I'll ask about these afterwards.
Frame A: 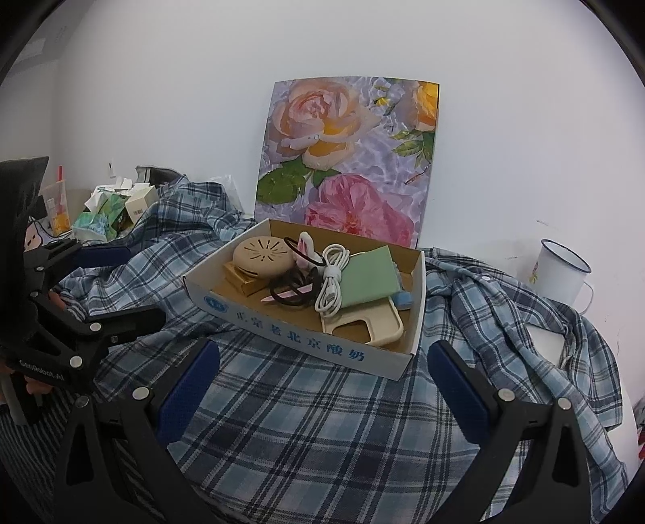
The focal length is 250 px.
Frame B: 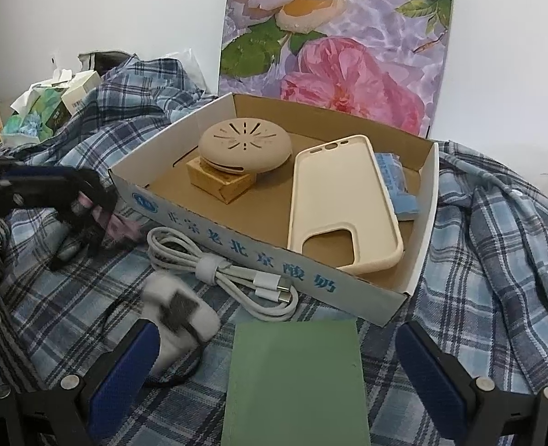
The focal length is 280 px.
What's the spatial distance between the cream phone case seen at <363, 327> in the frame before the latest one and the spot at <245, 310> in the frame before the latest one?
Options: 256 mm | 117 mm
117 mm
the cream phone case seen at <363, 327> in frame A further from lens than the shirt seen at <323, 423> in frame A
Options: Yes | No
Yes
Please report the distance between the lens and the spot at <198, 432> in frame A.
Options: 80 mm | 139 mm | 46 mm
139 mm
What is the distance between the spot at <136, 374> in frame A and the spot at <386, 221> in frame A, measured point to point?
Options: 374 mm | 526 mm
374 mm
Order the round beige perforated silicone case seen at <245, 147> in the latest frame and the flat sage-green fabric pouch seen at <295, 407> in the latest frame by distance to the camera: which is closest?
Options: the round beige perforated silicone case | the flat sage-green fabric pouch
the flat sage-green fabric pouch
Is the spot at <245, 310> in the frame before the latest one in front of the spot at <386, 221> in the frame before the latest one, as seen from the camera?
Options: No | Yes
Yes
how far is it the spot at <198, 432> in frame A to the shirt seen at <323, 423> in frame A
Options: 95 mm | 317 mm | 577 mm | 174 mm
95 mm
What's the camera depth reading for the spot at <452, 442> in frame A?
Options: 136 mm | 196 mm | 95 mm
136 mm
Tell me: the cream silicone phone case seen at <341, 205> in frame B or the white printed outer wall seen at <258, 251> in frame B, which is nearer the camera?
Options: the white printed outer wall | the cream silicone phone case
the white printed outer wall
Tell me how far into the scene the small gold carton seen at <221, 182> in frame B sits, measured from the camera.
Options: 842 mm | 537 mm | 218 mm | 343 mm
218 mm
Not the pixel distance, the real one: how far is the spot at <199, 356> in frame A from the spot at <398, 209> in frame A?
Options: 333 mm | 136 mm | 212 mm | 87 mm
333 mm
